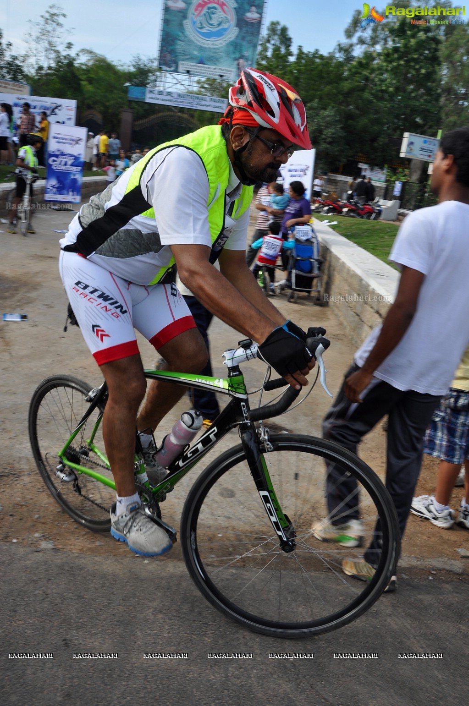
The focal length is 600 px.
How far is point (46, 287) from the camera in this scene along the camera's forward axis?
7.97 metres

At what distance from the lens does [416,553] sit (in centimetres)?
325

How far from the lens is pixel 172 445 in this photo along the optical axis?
2771 mm

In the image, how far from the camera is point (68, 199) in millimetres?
14406

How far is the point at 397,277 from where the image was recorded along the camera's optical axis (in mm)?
6992

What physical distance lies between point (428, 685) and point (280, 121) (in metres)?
2.25

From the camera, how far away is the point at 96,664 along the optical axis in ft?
7.34

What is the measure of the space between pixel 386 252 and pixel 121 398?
9.55 meters

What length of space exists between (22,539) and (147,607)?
0.81 metres

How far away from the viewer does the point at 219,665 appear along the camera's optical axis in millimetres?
2293

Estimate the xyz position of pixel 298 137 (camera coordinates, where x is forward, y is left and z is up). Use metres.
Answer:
(2.41, -0.26, 0.86)

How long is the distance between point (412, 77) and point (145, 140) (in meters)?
22.0

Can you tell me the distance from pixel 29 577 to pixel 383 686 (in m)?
1.55

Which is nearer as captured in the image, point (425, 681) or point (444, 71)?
point (425, 681)

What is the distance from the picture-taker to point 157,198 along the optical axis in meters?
2.29

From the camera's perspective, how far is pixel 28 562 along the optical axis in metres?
2.79

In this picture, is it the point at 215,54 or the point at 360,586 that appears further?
the point at 215,54

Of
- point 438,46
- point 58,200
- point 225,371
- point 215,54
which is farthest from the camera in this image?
point 438,46

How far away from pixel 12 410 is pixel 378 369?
9.08 ft

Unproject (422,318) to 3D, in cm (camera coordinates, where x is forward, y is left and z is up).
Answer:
(267, -83, 15)

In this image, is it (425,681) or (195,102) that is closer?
(425,681)

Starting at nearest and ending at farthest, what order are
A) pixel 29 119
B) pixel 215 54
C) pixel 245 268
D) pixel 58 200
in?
pixel 245 268 < pixel 58 200 < pixel 29 119 < pixel 215 54

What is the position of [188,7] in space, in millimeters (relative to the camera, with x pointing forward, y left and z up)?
(35781, 2754, 20559)
